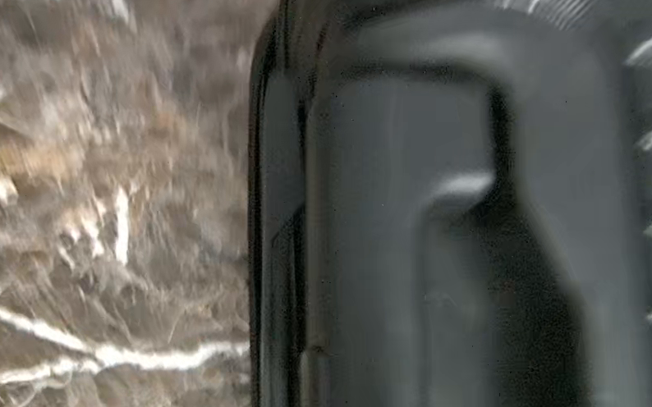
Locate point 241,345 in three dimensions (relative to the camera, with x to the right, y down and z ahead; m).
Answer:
(-0.050, 0.076, 0.308)

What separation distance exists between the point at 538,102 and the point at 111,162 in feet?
0.85

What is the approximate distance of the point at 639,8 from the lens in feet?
0.49

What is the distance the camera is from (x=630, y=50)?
0.15 m

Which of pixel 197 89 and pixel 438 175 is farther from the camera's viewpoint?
pixel 197 89

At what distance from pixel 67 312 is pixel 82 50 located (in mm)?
153

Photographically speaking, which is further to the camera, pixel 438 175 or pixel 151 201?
pixel 151 201

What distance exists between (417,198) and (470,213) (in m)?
0.02

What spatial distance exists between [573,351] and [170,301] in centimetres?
23.4

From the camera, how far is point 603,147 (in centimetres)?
13.8

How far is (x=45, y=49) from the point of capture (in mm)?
341

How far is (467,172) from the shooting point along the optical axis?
5.41 inches

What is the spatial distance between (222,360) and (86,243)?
0.10 metres

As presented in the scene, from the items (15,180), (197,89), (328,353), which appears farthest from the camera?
(197,89)

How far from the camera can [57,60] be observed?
0.34 meters

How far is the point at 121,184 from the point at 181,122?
2.02 inches

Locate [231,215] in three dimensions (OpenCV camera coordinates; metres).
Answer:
(-0.058, 0.008, 0.331)

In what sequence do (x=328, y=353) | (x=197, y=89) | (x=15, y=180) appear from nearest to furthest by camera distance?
(x=328, y=353)
(x=15, y=180)
(x=197, y=89)

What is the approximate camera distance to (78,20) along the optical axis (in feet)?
1.15

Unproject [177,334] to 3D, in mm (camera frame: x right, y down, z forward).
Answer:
(-85, 70, 305)

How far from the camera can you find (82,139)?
32.8cm

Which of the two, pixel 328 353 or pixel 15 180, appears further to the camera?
pixel 15 180

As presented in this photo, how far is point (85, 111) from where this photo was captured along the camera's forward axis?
0.33 metres
